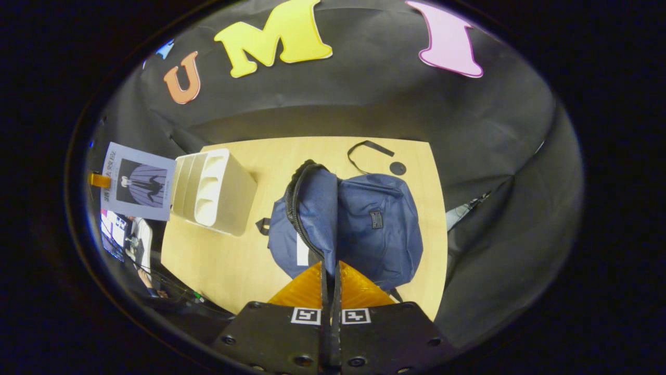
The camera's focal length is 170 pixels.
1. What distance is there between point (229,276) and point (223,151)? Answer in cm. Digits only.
43.8
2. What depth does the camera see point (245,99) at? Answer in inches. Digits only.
17.4
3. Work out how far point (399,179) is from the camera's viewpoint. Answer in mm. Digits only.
439
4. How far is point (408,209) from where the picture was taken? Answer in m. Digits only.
0.394
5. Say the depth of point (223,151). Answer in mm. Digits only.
389
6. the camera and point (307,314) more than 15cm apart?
No.
